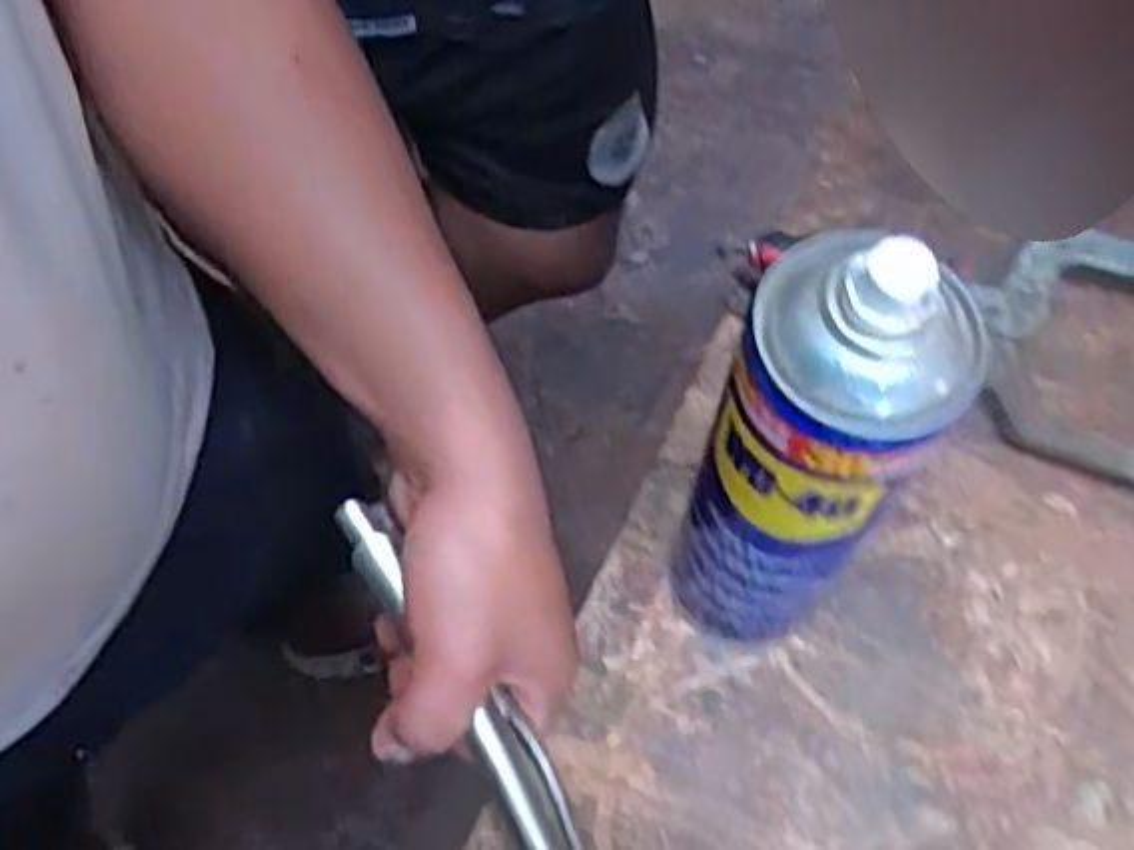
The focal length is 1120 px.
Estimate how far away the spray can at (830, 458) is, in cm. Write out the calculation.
Edges: (947, 264), (678, 599)
Real size: about 14.3 cm
Size in pixels = sqrt((947 - 678)^2 + (599 - 264)^2) = 430 px
Distance from the camera = focal length * real size / size in pixels = 1120 * 14.3 / 430 = 37.2 cm
